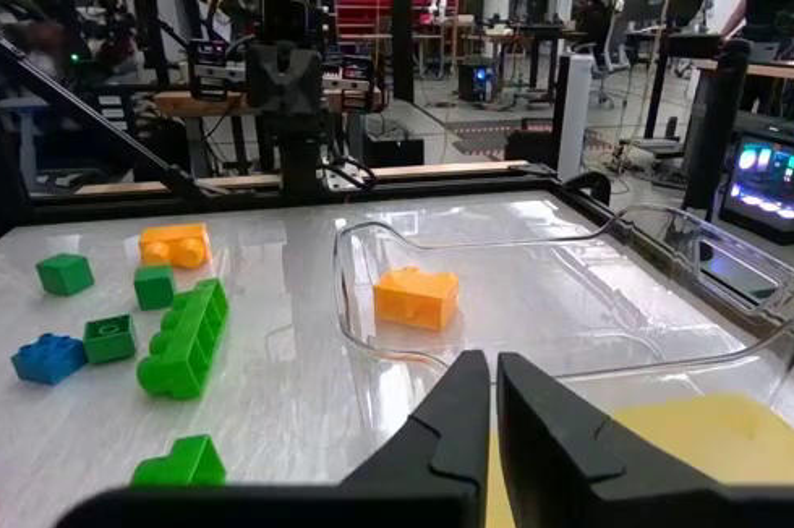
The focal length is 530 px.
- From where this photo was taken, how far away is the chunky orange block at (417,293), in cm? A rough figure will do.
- About 44 cm.
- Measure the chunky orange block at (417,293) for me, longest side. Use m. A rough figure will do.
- Approximately 0.07 m.
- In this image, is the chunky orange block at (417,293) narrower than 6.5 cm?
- yep
